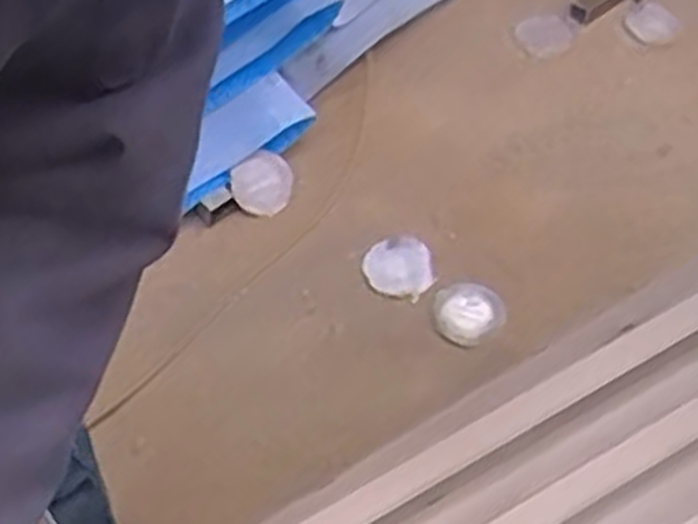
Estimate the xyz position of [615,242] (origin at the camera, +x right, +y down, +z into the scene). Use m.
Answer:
(0.416, -0.031, 1.630)

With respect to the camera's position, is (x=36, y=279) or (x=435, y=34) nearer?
(x=36, y=279)

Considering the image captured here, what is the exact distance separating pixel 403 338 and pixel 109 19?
123.4 cm

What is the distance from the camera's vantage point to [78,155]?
33.0 cm

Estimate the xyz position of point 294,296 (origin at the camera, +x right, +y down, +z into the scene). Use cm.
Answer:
(-8.8, 5.4, 155.1)

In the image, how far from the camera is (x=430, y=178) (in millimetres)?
1696

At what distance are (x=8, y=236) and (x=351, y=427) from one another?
1.11 m

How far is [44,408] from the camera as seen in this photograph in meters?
0.36

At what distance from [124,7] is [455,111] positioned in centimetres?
148.6

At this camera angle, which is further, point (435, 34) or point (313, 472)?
point (435, 34)

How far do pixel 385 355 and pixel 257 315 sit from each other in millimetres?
209

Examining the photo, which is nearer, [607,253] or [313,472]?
[313,472]

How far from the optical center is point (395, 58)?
5.917 feet

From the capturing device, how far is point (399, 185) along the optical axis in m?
1.69

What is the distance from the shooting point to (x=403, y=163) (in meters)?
1.71

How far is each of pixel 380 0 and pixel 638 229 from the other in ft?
2.16

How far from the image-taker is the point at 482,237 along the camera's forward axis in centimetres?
163.9

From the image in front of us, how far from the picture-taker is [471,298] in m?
1.55

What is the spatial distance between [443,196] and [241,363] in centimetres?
45.8

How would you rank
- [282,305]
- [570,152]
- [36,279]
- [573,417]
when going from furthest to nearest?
[570,152] > [282,305] > [573,417] > [36,279]

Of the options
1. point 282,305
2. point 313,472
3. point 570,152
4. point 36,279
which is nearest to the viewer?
point 36,279

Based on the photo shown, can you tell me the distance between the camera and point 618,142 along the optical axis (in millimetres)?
1745

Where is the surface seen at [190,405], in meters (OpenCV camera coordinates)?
(-0.234, 0.211, 1.429)
